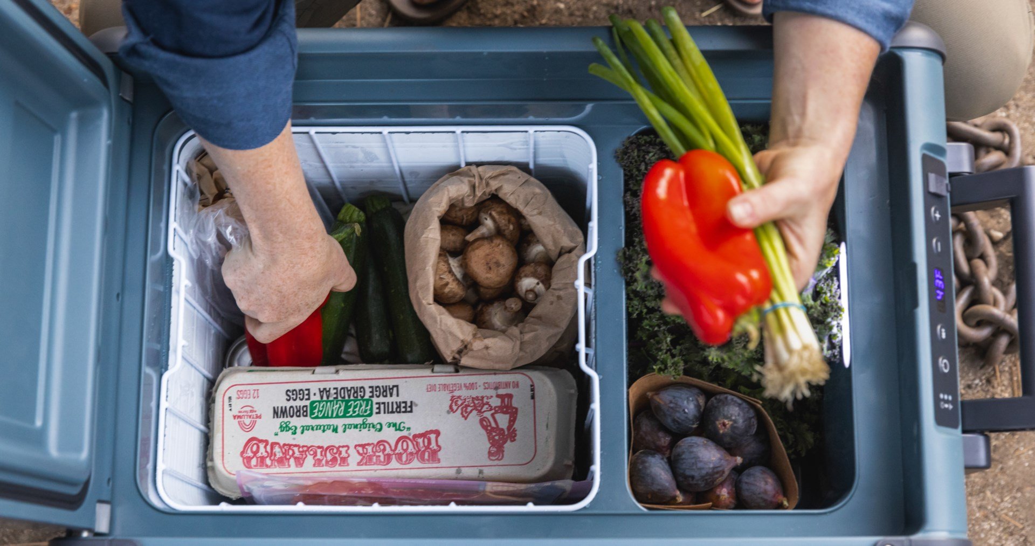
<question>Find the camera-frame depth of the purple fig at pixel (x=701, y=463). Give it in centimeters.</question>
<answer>76.8 cm</answer>
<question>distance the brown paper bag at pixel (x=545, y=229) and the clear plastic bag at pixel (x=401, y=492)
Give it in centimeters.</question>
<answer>24.8 cm</answer>
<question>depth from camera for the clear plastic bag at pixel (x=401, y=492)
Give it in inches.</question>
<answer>32.0 in</answer>
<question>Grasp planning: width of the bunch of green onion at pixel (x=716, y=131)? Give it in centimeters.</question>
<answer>5.1 cm</answer>
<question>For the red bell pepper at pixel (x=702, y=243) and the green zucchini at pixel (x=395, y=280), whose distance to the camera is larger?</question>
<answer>The green zucchini</answer>
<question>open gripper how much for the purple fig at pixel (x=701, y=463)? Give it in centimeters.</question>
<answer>5.2 cm</answer>
